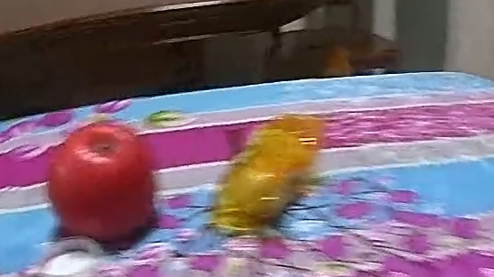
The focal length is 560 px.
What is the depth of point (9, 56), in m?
0.92
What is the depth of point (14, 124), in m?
0.52
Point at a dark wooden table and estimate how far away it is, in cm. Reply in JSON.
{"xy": [116, 22], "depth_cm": 93.1}
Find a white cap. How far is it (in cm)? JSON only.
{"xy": [68, 263], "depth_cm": 32.9}
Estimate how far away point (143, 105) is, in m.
0.54
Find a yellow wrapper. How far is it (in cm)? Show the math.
Location: (268, 171)
Endpoints: (238, 152), (299, 198)
Size in the image = √((299 - 238)² + (198 - 152)²) = 76 px
Physical size ≈ 5.1 cm
Depth = focal length · physical size / size in the image = 560 · 5.1 / 76 = 37.6 cm
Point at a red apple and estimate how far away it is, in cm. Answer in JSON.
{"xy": [101, 180], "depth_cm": 32.2}
